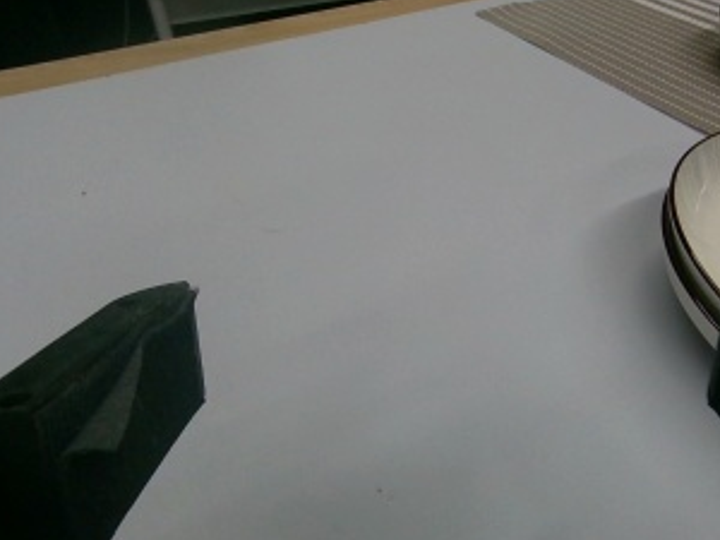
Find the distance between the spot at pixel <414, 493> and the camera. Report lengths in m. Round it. It's roughly 0.16 meters from the lens.
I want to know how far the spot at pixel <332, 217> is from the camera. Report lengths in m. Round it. About 0.26 meters from the camera.
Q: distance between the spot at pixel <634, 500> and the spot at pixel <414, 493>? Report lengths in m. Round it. 0.07 meters
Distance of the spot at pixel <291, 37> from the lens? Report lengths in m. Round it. Roughly 0.43 meters from the viewpoint.
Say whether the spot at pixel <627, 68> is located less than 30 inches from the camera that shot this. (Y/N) Y
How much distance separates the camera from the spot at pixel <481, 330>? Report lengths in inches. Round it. Looks like 8 inches.
